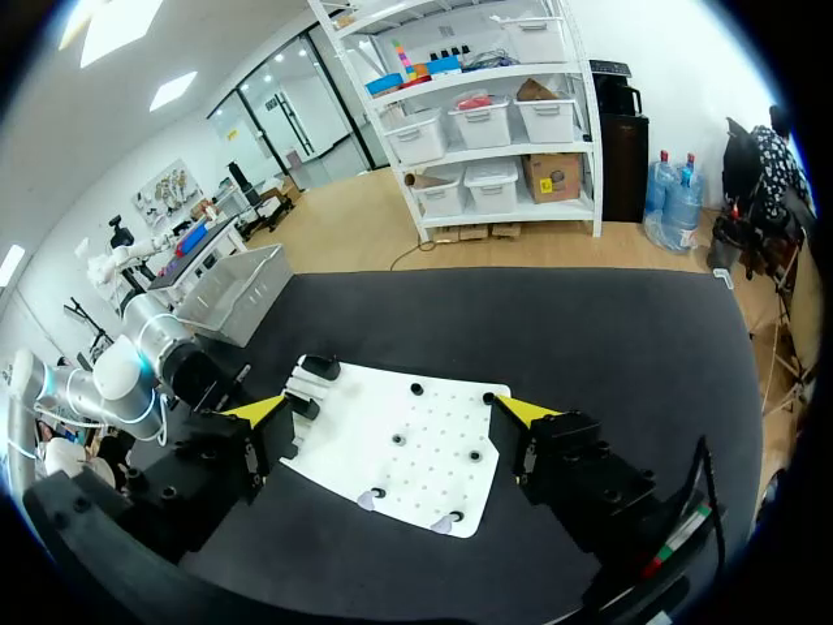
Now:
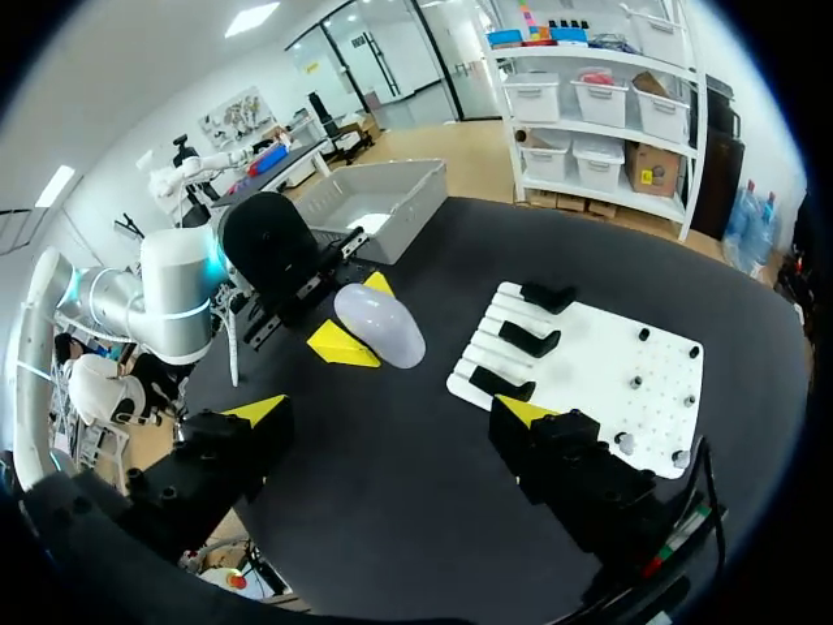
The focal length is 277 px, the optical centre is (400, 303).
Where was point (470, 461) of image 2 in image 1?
[274, 502]
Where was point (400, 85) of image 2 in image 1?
[312, 143]
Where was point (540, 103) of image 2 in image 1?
[422, 143]
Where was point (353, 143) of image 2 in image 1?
[274, 209]
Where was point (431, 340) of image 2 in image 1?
hidden
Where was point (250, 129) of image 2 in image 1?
[179, 204]
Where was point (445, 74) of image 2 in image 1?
[353, 126]
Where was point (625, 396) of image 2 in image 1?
[391, 453]
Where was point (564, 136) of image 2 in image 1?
[456, 167]
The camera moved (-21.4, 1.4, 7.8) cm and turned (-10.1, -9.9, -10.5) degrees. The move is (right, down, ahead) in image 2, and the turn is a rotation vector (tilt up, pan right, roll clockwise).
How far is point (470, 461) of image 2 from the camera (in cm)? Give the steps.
Same point in image 1: (274, 502)
Lens distortion: too large to triangulate
Depth by eye ≈ 23.2 cm
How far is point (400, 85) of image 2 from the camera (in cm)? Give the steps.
Same point in image 1: (312, 143)
Lens distortion: too large to triangulate
Depth by eye ≈ 301.0 cm
